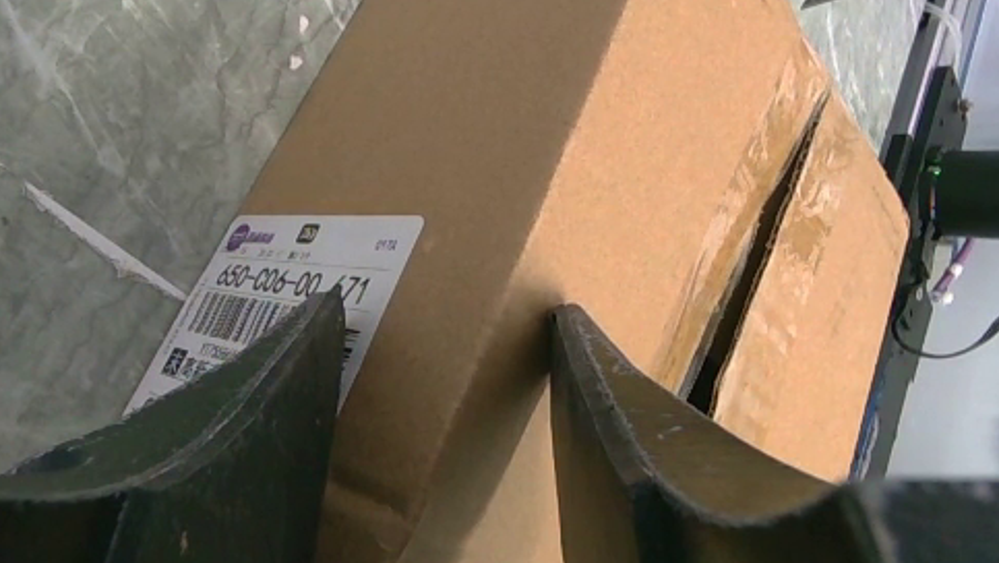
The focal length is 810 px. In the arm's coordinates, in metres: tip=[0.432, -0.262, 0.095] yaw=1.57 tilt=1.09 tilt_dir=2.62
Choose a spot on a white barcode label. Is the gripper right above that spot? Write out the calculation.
White barcode label: pixel (274, 259)
Spot straight below the gripper: (442, 318)
Offset right in the picture ≈ -0.003 m
Offset up in the picture ≈ 0.009 m
Picture right, in the arm's axes = (cos(yaw), sin(yaw)) = (cos(1.57), sin(1.57)) = (0.001, 1.000)
Picture up, in the arm's axes = (-sin(yaw), cos(yaw)) = (-1.000, 0.001)
Move = offset right × picture right + offset up × picture up = -0.003 × (0.001, 1.000) + 0.009 × (-1.000, 0.001) = (-0.009, -0.003) m
Goal = tip + move = (0.432, -0.262) + (-0.009, -0.003) = (0.423, -0.265) m
Distance to move = √((-0.009)² + (-0.003)²) = 0.009 m
Lined up (within 0.02 m)? 0.009 < 0.02, so yes
